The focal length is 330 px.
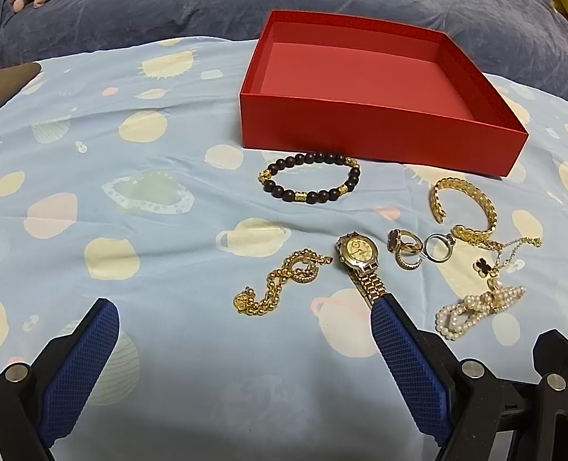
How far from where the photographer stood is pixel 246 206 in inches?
8.57

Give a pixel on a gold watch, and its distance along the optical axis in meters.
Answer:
[361,261], 0.187 meters

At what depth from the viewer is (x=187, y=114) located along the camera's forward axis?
0.928ft

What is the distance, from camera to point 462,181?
24.3 cm

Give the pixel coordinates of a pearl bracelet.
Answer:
[476,311]

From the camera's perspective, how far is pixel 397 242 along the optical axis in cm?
20.1

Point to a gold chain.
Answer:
(281, 282)

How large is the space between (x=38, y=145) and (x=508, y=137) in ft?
1.371

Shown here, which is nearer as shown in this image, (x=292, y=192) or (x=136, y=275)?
(x=136, y=275)

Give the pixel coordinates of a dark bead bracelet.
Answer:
(311, 178)

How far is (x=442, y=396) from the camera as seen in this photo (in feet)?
0.223

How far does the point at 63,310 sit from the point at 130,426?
79 mm

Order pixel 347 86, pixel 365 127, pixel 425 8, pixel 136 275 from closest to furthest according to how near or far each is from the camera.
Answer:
pixel 136 275 < pixel 365 127 < pixel 347 86 < pixel 425 8

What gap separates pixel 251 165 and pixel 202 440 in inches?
7.31

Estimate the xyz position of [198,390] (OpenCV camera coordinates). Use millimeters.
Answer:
(-39, 78, 145)

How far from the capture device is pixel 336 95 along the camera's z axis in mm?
317

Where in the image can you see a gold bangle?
(465,207)

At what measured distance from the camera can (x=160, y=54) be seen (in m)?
0.362

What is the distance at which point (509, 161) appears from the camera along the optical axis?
238 millimetres

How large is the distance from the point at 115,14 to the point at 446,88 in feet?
2.741

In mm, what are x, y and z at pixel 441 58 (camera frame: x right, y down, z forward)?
(220, -226, 376)

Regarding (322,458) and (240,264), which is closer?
(322,458)

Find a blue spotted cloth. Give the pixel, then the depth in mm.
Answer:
(55, 226), 196 mm
